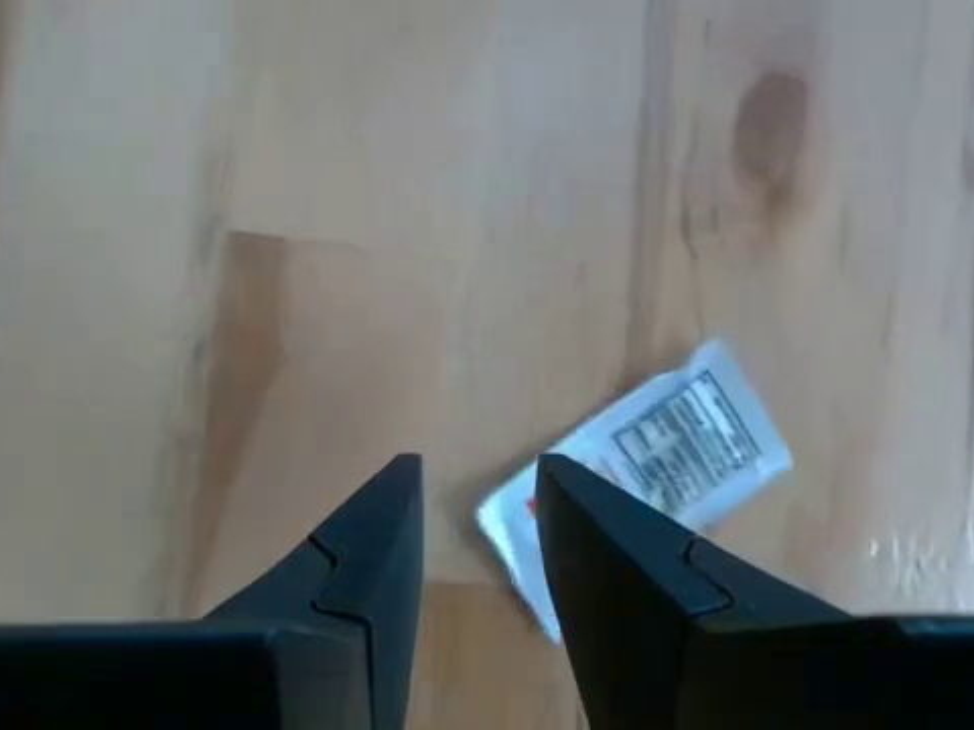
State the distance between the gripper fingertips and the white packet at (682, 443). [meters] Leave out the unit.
0.05

